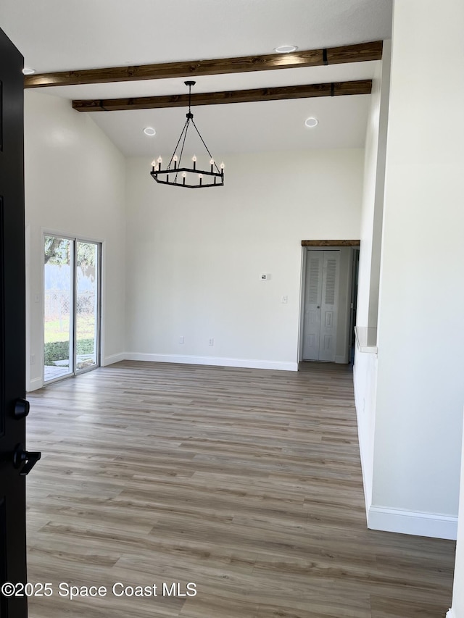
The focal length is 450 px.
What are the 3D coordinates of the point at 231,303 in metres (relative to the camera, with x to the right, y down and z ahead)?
(-0.01, -0.09, 7.99)

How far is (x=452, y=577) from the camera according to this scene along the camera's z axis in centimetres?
229

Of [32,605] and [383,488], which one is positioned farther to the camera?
[383,488]

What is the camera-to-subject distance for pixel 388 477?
8.89ft

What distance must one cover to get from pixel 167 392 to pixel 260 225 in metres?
3.41

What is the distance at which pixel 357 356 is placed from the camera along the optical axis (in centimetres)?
579

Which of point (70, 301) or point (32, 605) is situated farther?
point (70, 301)

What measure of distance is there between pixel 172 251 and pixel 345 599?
6.76 meters

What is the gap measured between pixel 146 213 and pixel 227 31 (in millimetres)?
4697

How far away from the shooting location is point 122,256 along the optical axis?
840cm

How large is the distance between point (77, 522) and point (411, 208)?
276 centimetres

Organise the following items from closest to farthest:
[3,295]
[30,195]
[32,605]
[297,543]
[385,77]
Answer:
[3,295] → [32,605] → [297,543] → [385,77] → [30,195]

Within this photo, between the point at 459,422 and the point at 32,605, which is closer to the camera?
the point at 32,605

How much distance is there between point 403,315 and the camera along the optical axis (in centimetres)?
264

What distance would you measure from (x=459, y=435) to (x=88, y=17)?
165 inches

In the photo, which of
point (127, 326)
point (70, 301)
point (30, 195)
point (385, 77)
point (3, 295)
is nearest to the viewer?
point (3, 295)

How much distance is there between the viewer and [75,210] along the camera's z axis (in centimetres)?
679

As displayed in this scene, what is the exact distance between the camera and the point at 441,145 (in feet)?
8.37

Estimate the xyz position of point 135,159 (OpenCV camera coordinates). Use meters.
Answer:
(-1.79, -2.78, 8.30)

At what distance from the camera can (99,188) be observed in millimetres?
7492

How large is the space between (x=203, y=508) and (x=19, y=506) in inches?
68.5

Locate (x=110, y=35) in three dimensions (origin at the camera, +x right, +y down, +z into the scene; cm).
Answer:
(-110, -248, 404)

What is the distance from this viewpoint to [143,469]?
353 centimetres
